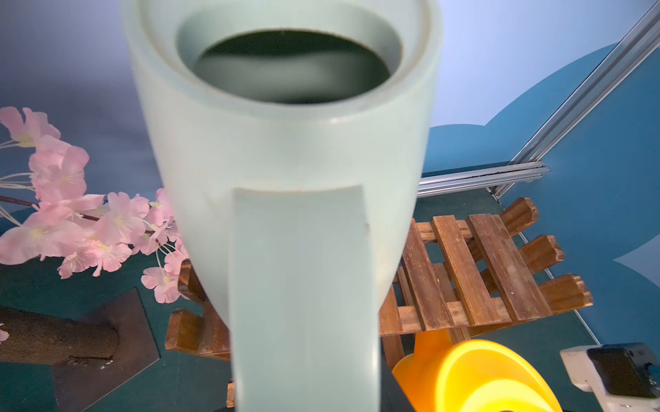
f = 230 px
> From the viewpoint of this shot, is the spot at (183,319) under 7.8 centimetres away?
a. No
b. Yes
a
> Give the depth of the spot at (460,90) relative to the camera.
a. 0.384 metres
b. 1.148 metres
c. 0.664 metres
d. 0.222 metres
a
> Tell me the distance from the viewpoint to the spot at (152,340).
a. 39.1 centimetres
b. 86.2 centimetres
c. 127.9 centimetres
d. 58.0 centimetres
a
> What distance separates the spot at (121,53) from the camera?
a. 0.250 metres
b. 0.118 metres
a
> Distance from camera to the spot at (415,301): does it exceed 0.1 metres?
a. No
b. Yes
b
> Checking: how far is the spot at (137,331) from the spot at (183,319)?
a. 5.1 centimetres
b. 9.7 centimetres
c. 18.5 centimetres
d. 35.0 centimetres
d
